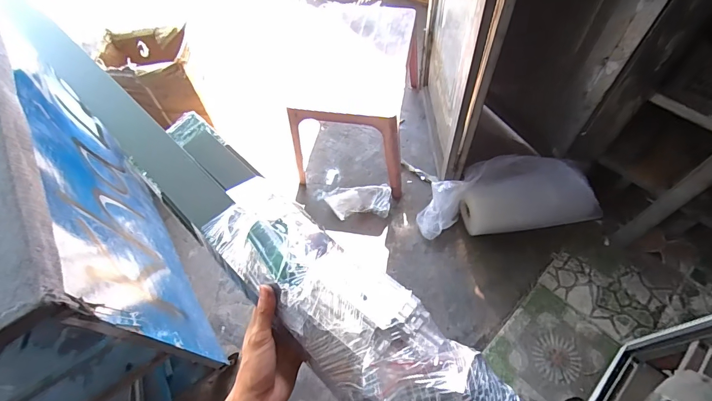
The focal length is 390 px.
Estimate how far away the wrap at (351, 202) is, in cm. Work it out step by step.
Opposite edges: (320, 197), (391, 192)
Actual span ~ 32.1 cm
Apparent span = sqrt((391 - 320)**2 + (197 - 192)**2) = 71 px
Distance = focal length * actual span / apparent span = 390 * 32.1 / 71 = 176.3 cm
